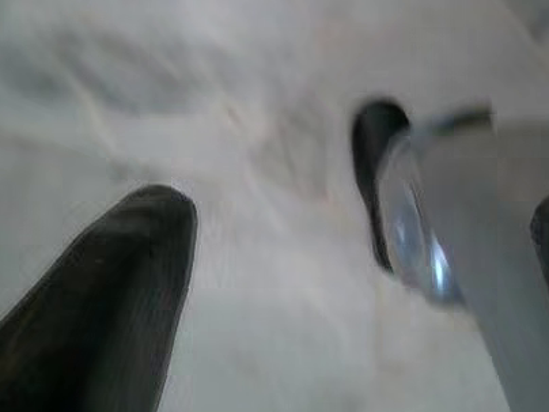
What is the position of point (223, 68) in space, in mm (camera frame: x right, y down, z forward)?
(-56, -153, 610)

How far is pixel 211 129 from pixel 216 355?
0.267 meters

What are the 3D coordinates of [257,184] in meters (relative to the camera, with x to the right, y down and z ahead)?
(-0.019, -0.025, 0.627)

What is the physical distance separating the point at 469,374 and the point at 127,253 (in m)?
0.643

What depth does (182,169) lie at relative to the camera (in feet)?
2.087

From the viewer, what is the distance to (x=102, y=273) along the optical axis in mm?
72

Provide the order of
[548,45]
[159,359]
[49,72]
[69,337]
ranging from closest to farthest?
[69,337] → [159,359] → [548,45] → [49,72]

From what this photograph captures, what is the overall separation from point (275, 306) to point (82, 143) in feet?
0.956

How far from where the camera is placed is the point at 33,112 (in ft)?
2.137

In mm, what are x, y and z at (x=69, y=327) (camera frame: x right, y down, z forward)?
(-23, 13, 64)

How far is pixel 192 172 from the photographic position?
2.084 feet

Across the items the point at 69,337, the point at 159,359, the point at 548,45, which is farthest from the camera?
the point at 548,45

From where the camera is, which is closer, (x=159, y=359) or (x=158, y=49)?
(x=159, y=359)

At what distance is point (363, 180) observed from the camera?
1.992 feet

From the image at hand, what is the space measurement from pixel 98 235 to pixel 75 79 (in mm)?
608

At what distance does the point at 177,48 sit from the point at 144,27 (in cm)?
4.3

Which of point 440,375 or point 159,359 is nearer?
point 159,359

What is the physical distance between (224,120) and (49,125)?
204mm

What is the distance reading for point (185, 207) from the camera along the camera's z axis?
0.336 ft

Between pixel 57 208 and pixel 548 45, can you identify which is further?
pixel 57 208

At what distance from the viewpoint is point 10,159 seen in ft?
2.189

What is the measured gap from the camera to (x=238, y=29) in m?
0.601

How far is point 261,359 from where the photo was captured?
0.663 metres
